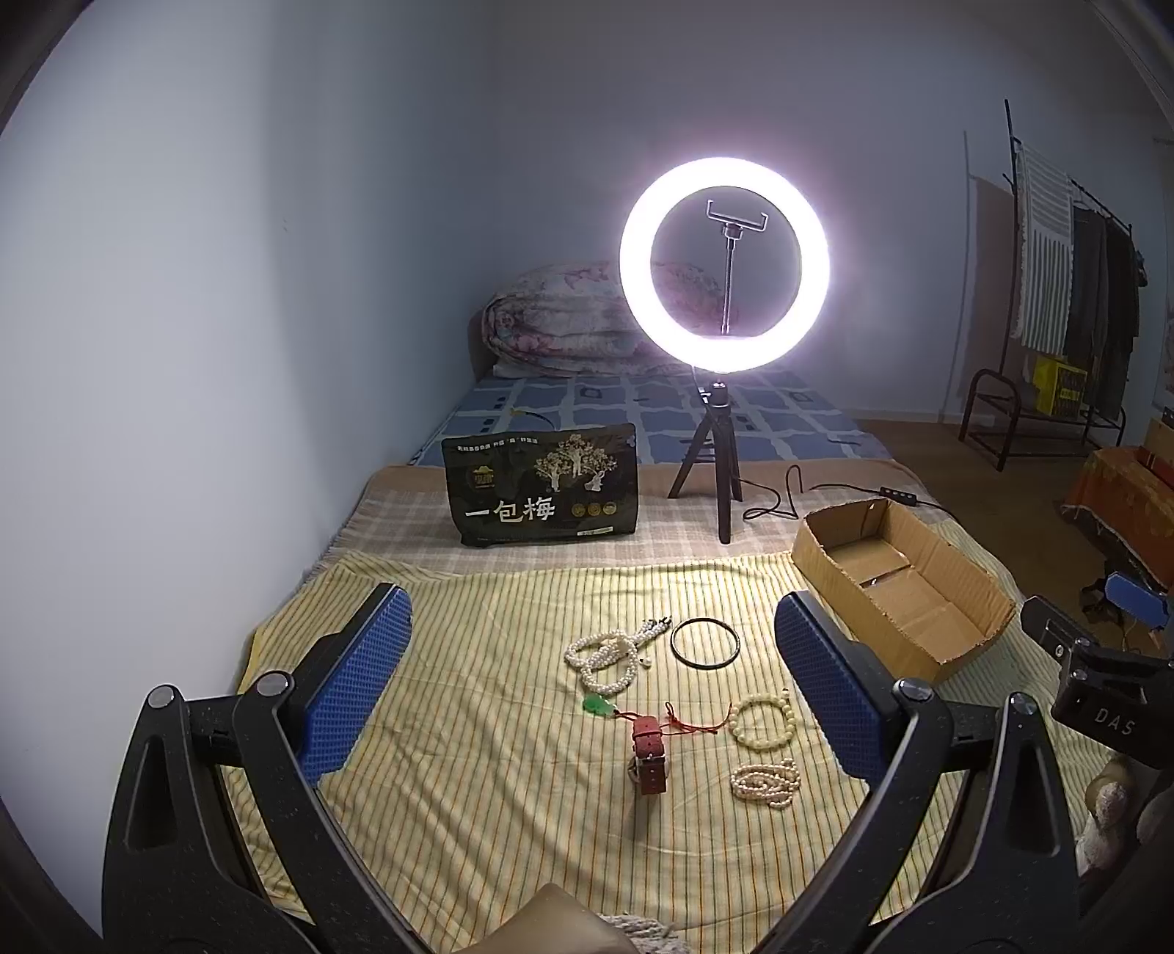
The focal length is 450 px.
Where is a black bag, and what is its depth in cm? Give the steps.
Location: (515, 485)
Endpoints: (448, 493), (636, 479)
Size in pixels = √((636 - 448)² + (493 - 479)²) = 189 px
Actual size ≈ 23.6 cm
Distance from the camera = focal length × actual size / size in pixels = 450 × 23.6 / 189 = 56.2 cm
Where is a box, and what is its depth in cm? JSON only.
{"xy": [907, 591], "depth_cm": 43.5}
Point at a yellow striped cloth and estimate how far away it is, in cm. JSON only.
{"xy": [478, 787], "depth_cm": 28.0}
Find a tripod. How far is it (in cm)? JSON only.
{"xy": [715, 422], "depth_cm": 56.6}
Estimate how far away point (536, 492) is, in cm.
55.8
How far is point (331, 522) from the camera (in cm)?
58.0
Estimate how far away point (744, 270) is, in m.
1.623
